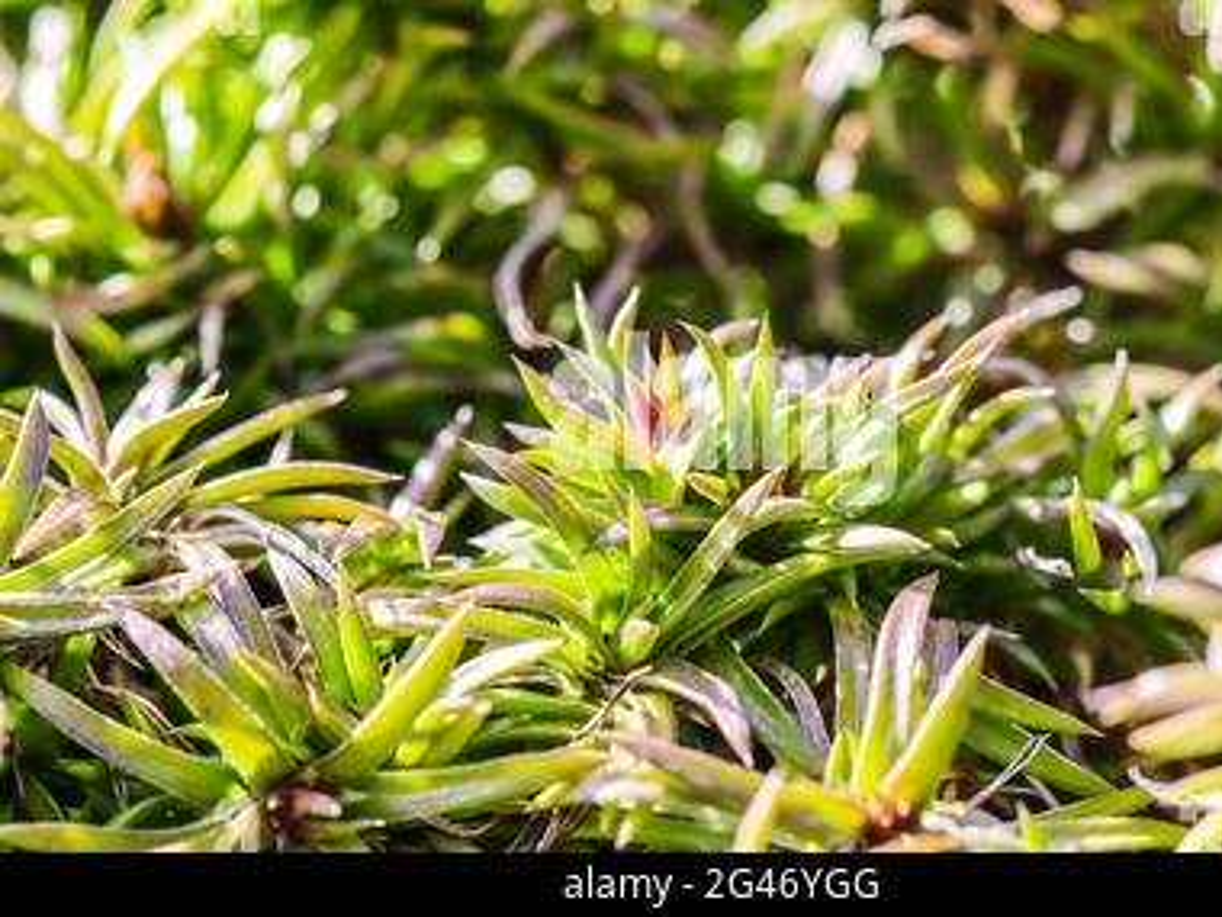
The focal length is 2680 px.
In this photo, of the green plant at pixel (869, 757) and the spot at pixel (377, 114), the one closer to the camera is the green plant at pixel (869, 757).
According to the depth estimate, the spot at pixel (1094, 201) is 0.19 metres from the camera.
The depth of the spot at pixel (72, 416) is 0.16 metres.
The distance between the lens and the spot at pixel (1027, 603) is 0.16 metres.
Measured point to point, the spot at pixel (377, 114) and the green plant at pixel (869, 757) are 0.08 metres apart.
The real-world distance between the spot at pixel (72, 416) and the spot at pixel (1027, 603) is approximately 0.06 metres.
